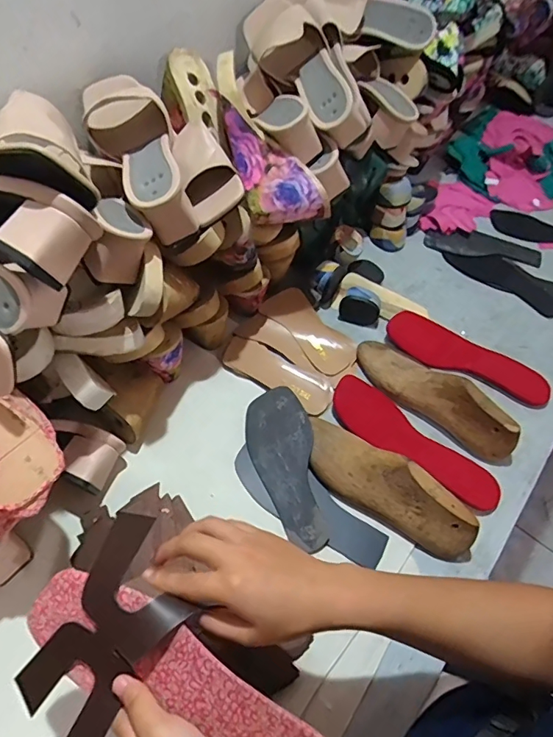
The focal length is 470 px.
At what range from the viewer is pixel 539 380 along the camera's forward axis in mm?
695

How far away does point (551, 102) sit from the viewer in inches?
48.10

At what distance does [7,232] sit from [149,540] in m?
0.312

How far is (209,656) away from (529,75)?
1465mm

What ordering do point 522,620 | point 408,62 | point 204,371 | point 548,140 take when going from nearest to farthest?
point 522,620 → point 204,371 → point 408,62 → point 548,140

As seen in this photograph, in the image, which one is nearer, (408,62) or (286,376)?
(286,376)

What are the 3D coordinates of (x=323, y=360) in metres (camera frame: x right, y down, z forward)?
(0.070, -0.012, 0.698)

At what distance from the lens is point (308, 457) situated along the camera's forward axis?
58.2 centimetres

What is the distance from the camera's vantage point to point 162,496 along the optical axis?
1.773ft

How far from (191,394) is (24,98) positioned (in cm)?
36.6

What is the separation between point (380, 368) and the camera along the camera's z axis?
2.203ft

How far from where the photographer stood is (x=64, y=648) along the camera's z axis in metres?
0.346

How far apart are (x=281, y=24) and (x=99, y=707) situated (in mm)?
784

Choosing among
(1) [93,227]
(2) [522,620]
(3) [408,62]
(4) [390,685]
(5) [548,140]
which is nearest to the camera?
(2) [522,620]

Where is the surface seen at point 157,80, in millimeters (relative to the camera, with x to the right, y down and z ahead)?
(-157, -379, 640)

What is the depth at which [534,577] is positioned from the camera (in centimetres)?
127.2

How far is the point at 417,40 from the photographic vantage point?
2.498 ft

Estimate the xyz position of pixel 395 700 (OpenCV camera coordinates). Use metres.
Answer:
(0.117, 0.326, 0.454)

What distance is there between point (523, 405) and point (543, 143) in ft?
2.506

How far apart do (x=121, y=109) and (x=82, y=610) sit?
509mm

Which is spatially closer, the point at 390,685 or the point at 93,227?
the point at 93,227

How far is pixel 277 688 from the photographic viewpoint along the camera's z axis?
44.6cm

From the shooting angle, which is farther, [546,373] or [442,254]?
[442,254]
